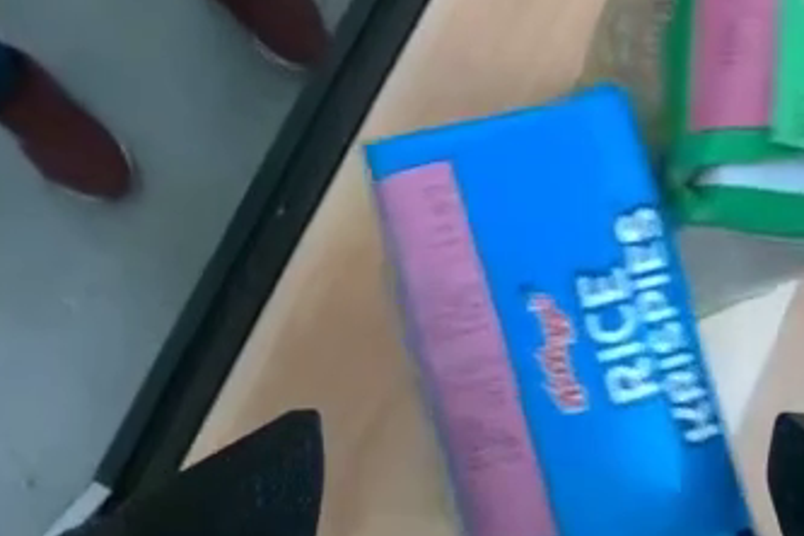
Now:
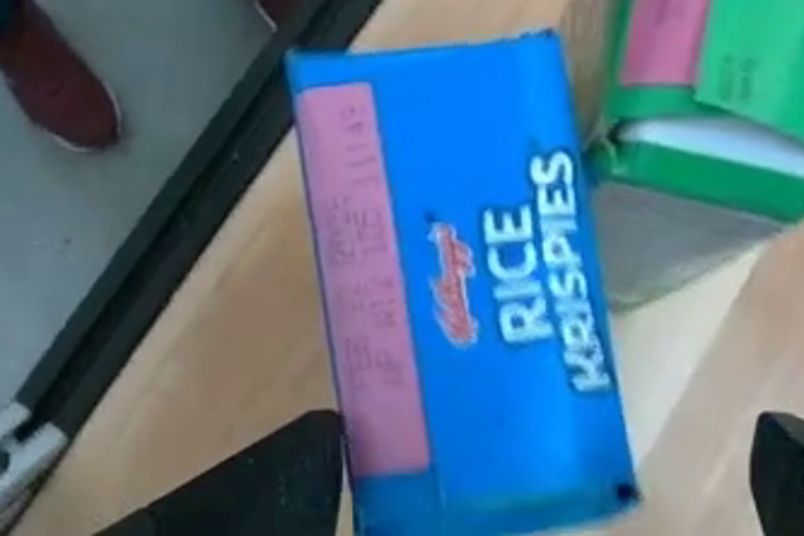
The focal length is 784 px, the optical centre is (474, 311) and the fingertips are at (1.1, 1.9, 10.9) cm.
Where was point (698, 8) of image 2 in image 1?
[764, 48]
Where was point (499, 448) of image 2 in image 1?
[621, 510]
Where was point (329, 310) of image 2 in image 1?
[438, 391]
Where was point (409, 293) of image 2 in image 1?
[515, 367]
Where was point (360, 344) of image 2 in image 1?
[474, 423]
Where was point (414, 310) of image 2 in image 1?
[522, 383]
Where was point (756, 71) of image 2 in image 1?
out of view
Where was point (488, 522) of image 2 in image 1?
out of view
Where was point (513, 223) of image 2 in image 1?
[607, 285]
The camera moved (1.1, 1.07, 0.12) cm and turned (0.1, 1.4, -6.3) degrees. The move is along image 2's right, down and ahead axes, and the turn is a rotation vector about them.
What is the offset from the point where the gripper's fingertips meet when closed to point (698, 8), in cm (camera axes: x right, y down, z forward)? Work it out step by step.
In image 1: (764, 48)
Lens distortion: small
Without the rotation = (764, 48) rotated by (-0.1, -1.4, 6.3) degrees = (769, 84)
Parallax in y = 84 − 8 = 76 px
Pixels from centre = 84 − 311 = -227 px
Depth = (focal length × move down − pixels from centre × move ahead) / parallax = (784 × 1.07 − (-227) × 0.12) / 76 = (838.88 − (-27.24)) / 76 = 866.12 / 76 = 11.4 cm
Right of the camera = (x − centre x) × depth / focal length = (698 − 474) × 11.4 / 784 = 3.3 cm
Down from the camera = (y − centre y) × depth / focal length = (8 − 311) × 11.4 / 784 = -4.4 cm
Offset = (right, down, depth) − fingertips = (3.3, -4.4, 11.4) − (1.1, 1.9, 10.9) = (2.2, -6.3, 0.5) cm
Between the fingers? no
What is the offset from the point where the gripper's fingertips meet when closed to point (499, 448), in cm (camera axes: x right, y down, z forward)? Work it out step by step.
In image 1: (621, 510)
Lens distortion: small
Without the rotation = (621, 510) rotated by (-0.1, -1.4, 6.3) degrees = (579, 525)
Parallax in x = 579 − 499 = 80 px
Pixels from centre = 579 − 474 = 105 px
Depth = (focal length × move right − pixels from centre × move ahead) / parallax = (784 × 1.1 − 105 × 0.12) / 80 = (862.4 − 12.6) / 80 = 849.8 / 80 = 10.6 cm
Right of the camera = (x − centre x) × depth / focal length = (499 − 474) × 10.6 / 784 = 0.3 cm
Down from the camera = (y − centre y) × depth / focal length = (448 − 311) × 10.6 / 784 = 1.9 cm
Offset = (right, down, depth) − fingertips = (0.3, 1.9, 10.6) − (1.1, 1.9, 10.9) = (-0.8, 0.0, -0.3) cm
Between the fingers? yes
